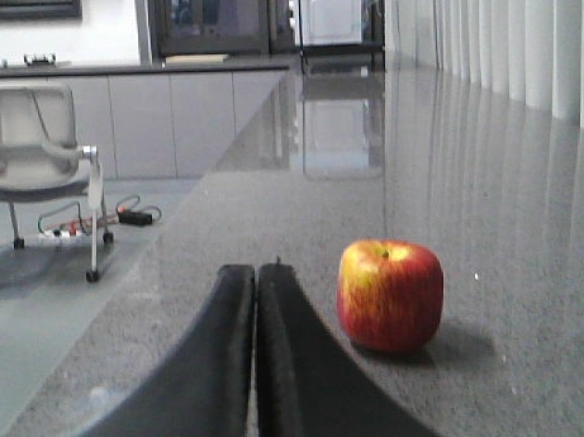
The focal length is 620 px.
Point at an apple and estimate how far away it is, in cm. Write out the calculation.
Position in the image: (392, 297)
Endpoints: (385, 354), (393, 240)
Size in pixels = √((393 - 385)² + (354 - 240)²) = 114 px
Physical size ≈ 7.4 cm
Depth = focal length · physical size / size in pixels = 620 · 7.4 / 114 = 40.2 cm
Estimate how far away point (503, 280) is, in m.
0.513
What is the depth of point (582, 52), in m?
1.162
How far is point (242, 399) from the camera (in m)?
0.079
